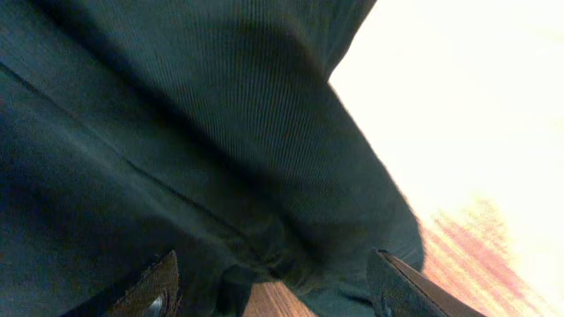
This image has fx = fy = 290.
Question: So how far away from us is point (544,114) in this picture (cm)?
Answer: About 25.5 cm.

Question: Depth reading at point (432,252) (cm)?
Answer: Somewhere near 22.6 cm.

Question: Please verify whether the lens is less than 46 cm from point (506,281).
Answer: yes

